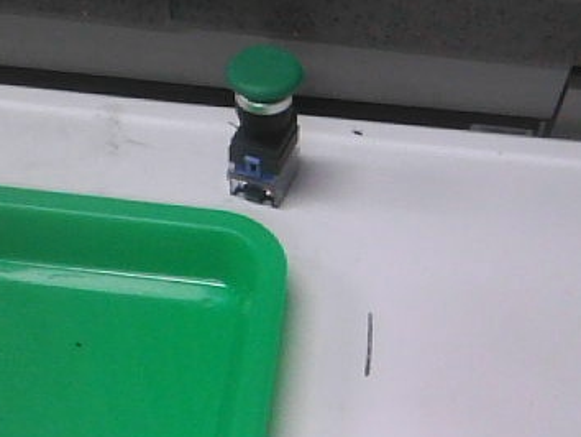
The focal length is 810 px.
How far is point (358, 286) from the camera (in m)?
0.414
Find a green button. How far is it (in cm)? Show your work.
Position in the image: (266, 74)
Edge pixels: (227, 73), (302, 73)
Apparent size = 302 - 227 = 75 px
True size ≈ 3.7 cm
Distance from the camera = focal length · true size / apparent size = 810 · 3.7 / 75 = 40.0 cm
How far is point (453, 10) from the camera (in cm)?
42.2
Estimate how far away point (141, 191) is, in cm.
44.5
